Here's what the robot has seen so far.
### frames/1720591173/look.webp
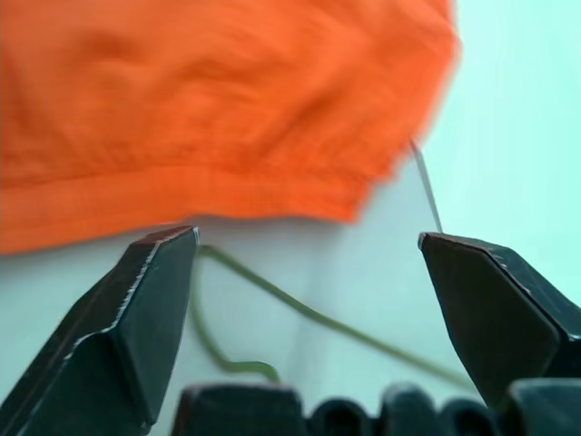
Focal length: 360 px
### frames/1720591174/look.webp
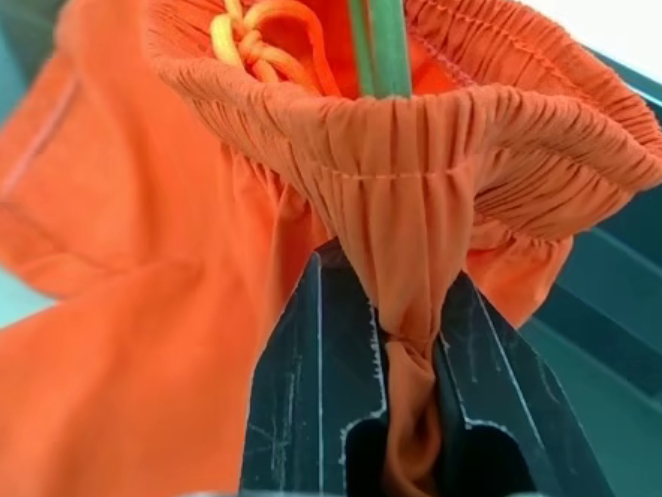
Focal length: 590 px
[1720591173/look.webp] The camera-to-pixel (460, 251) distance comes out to 8.1 cm.
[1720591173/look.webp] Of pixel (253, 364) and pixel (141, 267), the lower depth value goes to pixel (141, 267).
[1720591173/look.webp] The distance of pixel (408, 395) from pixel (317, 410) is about 1.5 cm.
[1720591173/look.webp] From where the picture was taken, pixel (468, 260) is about 7.8 cm away.
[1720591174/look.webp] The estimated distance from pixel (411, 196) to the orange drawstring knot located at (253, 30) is 6.4 cm.
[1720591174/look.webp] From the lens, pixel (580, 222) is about 10.0 cm away.
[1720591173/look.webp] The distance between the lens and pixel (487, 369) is 7.2 cm.
